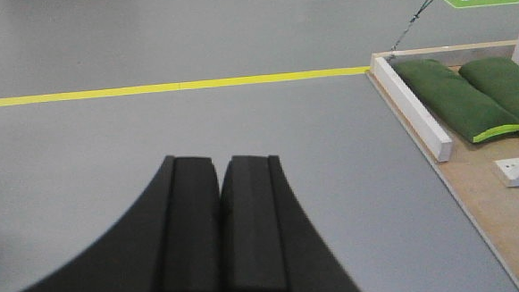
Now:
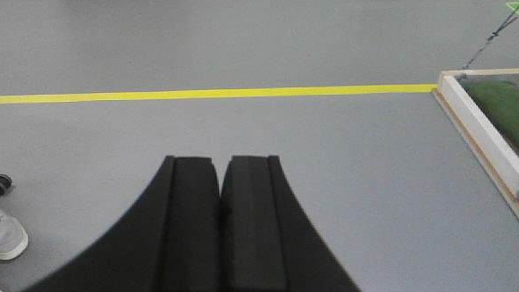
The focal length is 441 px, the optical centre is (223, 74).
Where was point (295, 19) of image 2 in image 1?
[240, 13]
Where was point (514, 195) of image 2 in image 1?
[437, 158]
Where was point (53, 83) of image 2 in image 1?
[0, 88]
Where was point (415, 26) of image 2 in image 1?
[351, 15]
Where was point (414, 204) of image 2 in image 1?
[350, 174]
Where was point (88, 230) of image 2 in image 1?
[43, 225]
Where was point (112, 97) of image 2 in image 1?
[61, 98]
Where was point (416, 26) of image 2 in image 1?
[352, 15]
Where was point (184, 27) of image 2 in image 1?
[133, 26]
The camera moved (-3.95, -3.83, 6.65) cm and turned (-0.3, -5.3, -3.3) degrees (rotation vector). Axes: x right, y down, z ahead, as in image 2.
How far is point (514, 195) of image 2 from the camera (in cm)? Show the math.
Match in image 1: (437, 158)
Lens distortion: small
With the camera's turn undone = (437, 158) rotated by (0.3, 5.3, 3.3) degrees = (484, 174)
Shift in x = 484 - 514 = -30 px
Pixels from centre = 484 - 223 = 261 px
Depth = (focal length × move right - pixels from centre × move ahead) / shift = (441 × (-3.95) - 261 × 6.65) / (-30) = (-1741.95 - 1735.65) / (-30) = -3477.6 / (-30) = 115.9 cm
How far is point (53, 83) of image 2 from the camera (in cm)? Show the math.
Match in image 1: (0, 88)
Lens distortion: small
With the camera's turn undone = (0, 88) rotated by (0.3, 5.3, 3.3) degrees = (49, 74)
Shift in y = 74 - 83 = -9 px, too small to triangulate
Depth by eye ≈ 182.7 cm
